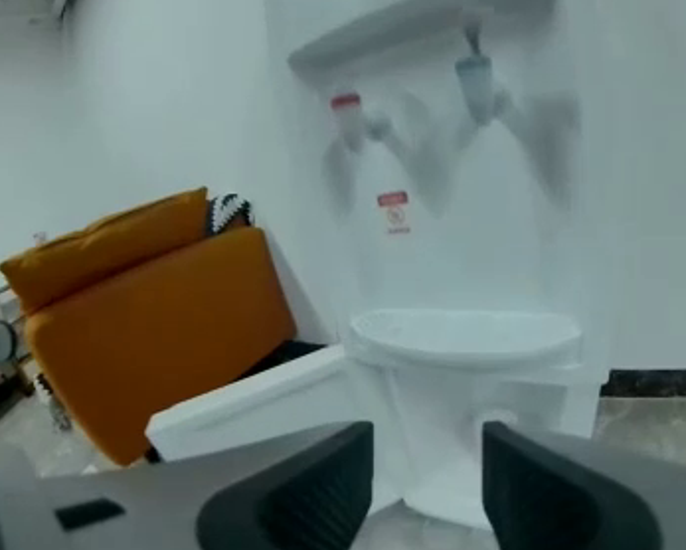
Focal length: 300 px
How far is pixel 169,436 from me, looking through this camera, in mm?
Looking through the camera, pixel 169,436 is about 350 millimetres away.

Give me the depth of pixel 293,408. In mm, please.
The camera's distance to pixel 293,408 comes out to 397 millimetres.

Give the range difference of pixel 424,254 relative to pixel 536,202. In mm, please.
Subtracting the depth of pixel 536,202 from that of pixel 424,254 gives 84 millimetres.

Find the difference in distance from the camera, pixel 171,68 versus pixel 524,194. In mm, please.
The camera's distance to pixel 171,68 is greater than its distance to pixel 524,194 by 814 millimetres.

